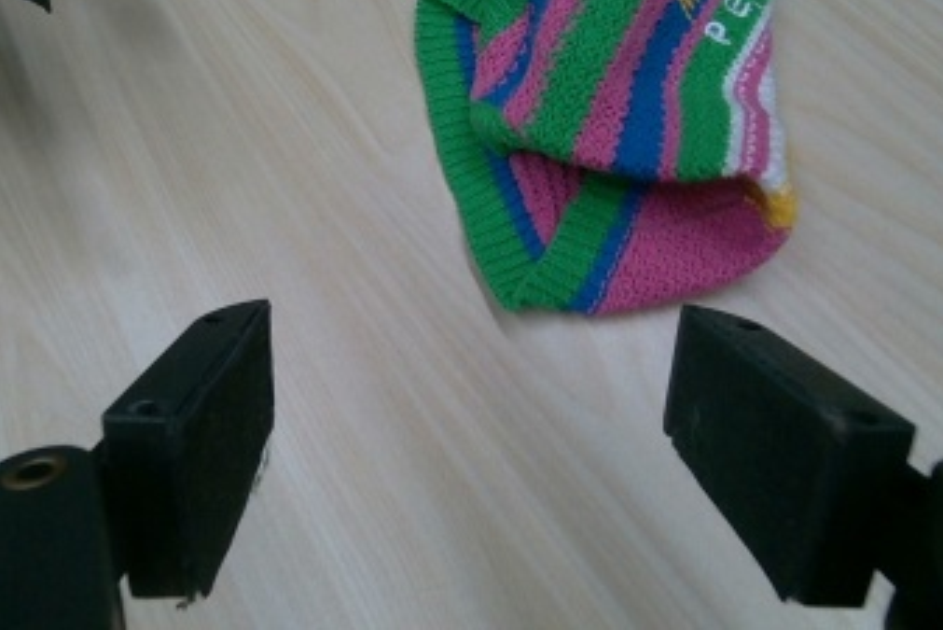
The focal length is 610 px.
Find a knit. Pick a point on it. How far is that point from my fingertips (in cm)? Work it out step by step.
Where the fingertips would meet: at (458, 329), depth: about 11.2 cm
Knit: at (594, 60), depth: about 20.4 cm
Forward = object depth - fingertip depth = 20.4 - 11.2 = 9.2 cm
Right of the fingertips: about 5.3 cm
Down from the fingertips: about -8.5 cm
Total distance = sqrt(forward^2 + right^2 + down^2) = sqrt(9.2^2 + 5.3^2 + (-8.5)^2) = 13.6 cm
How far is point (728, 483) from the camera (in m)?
0.083
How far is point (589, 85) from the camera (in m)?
0.203
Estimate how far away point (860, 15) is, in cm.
22.9
